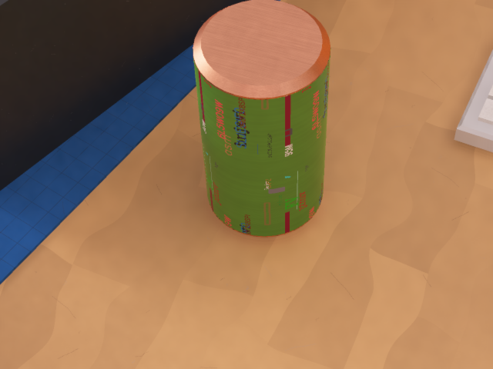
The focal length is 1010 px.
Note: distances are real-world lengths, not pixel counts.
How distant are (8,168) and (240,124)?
0.541 feet

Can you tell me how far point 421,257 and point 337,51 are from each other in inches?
6.35

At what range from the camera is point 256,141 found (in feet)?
1.61

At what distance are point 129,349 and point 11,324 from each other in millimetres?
65

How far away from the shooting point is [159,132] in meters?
0.61

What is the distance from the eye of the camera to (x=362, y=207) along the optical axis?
0.57 metres

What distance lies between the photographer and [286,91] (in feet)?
1.53

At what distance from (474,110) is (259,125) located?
171 millimetres

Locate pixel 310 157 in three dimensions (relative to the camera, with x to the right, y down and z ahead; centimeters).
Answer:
(3.3, -1.4, 51.7)

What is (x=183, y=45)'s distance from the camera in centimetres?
64.4

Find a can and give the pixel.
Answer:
(263,114)

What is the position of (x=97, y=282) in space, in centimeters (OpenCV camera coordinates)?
(-8.0, 5.3, 54.7)

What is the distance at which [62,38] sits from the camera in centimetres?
55.2

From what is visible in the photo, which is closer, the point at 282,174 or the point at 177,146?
the point at 282,174

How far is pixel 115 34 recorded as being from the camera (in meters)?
0.58

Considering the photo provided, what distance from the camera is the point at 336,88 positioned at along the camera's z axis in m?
0.63

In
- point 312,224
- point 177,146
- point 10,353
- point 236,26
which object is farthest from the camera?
point 177,146

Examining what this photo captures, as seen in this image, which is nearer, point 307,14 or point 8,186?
point 307,14
